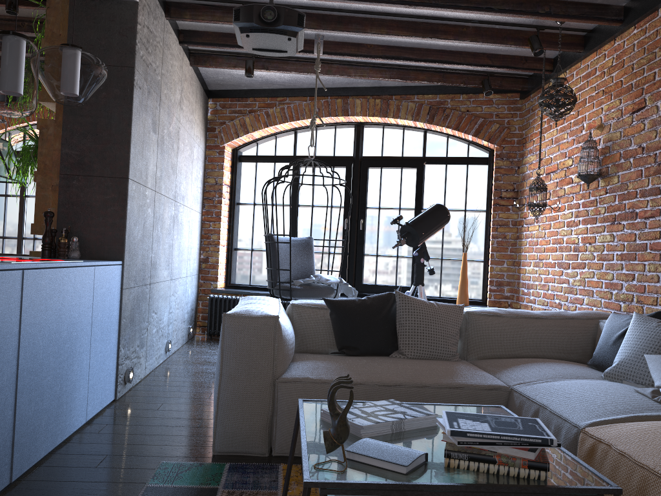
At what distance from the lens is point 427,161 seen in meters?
6.10

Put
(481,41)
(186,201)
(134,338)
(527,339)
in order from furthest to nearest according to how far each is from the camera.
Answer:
(186,201)
(481,41)
(134,338)
(527,339)

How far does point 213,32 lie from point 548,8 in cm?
257

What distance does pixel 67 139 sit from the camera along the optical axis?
11.2 feet

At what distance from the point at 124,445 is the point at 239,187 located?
4294mm

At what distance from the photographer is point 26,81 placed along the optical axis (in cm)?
238

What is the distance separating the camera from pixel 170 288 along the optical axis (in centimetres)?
482

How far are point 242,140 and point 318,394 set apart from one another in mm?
4328

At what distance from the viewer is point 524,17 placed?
3.86 meters

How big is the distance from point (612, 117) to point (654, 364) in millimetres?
2216

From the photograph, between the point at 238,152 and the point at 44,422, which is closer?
the point at 44,422

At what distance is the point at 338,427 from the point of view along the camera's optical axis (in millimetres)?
1371

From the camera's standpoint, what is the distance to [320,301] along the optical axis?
3.48 meters

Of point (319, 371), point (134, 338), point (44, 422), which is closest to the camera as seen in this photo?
point (44, 422)

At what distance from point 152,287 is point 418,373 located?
226 cm

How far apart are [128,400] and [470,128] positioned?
13.3 ft

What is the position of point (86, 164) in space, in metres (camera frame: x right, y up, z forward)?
(-1.46, 0.52, 3.43)

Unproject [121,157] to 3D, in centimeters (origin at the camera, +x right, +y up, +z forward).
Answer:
(-126, 56, 345)

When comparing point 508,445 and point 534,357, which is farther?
point 534,357

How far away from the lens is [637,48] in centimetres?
377

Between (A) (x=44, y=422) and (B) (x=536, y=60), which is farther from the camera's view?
(B) (x=536, y=60)

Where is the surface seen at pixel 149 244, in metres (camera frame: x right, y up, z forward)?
(-1.28, 0.05, 4.04)

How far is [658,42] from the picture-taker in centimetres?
354
